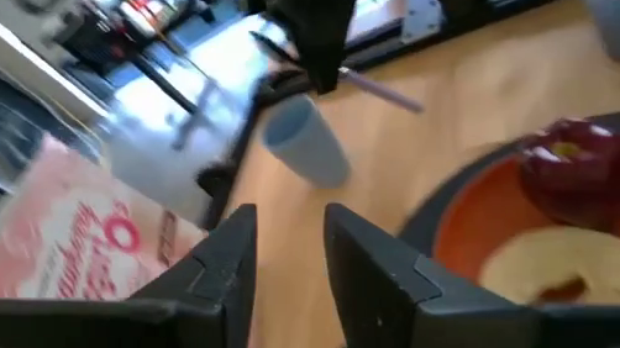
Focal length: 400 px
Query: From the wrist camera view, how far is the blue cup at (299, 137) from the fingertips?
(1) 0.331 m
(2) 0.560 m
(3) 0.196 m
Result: (1) 0.331 m
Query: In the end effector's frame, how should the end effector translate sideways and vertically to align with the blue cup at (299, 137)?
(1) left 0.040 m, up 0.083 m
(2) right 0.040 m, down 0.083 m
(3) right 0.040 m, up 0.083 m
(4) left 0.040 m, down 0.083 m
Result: (2) right 0.040 m, down 0.083 m
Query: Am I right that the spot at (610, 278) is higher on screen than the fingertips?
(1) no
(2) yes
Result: (1) no
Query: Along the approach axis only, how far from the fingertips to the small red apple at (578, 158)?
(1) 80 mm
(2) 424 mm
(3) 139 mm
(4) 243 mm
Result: (3) 139 mm
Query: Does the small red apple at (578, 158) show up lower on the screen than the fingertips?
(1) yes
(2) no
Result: (2) no
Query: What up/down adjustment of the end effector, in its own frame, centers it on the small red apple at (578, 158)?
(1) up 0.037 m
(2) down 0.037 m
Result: (2) down 0.037 m
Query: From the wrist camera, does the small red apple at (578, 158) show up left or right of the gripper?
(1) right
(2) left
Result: (1) right
